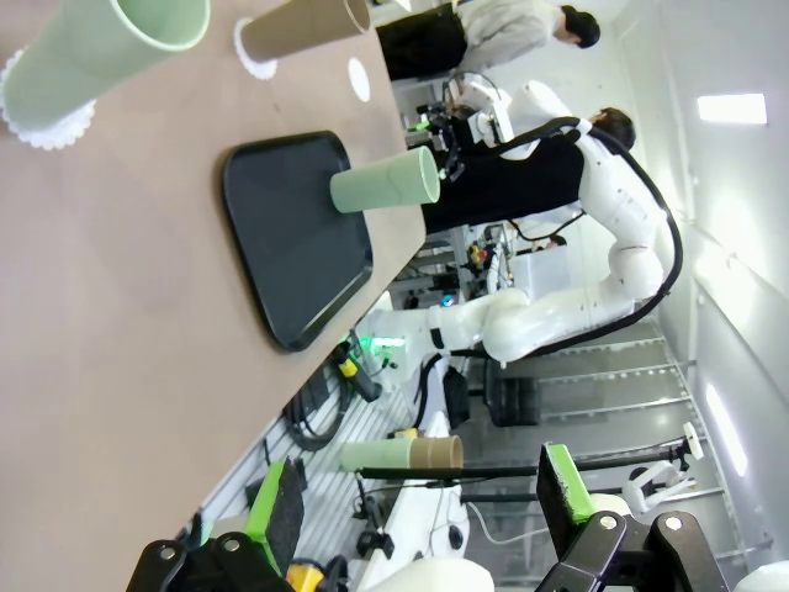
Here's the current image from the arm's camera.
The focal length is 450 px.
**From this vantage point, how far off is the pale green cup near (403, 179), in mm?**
644 millimeters

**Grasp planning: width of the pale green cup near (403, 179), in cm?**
7.2 centimeters

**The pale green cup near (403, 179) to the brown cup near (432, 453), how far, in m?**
0.514 meters

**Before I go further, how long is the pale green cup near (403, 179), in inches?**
6.7 inches

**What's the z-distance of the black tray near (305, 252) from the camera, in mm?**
614 millimeters

